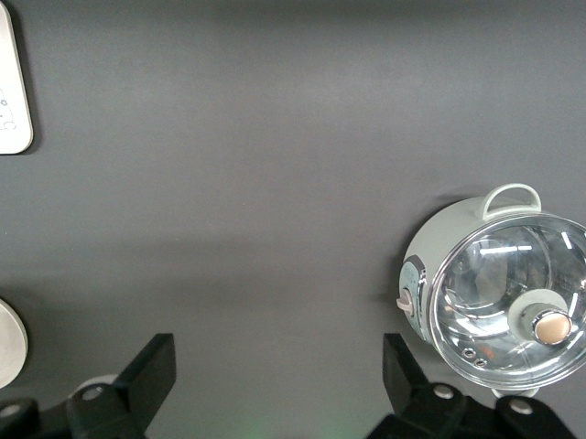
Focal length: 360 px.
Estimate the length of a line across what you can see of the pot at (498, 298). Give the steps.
Real size ≈ 27.0 cm
Opposite edges: (491, 191), (491, 390)
Size in the image = 390 - 191 = 199 px
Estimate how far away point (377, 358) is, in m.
0.606
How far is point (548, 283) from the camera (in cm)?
48.1
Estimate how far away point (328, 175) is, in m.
0.537
